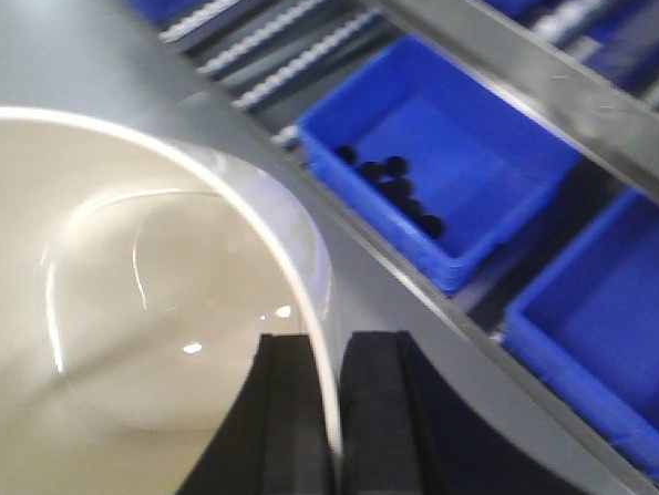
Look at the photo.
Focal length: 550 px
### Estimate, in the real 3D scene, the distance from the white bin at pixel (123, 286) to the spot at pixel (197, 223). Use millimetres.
36 mm

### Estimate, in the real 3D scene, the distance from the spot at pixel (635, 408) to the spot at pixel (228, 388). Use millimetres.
829 mm

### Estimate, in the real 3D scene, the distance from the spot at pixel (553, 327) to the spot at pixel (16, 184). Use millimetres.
846 mm

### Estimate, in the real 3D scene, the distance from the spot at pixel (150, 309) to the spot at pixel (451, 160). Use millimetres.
907 mm

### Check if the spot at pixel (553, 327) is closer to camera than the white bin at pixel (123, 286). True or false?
false

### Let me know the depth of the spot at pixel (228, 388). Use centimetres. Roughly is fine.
19 cm

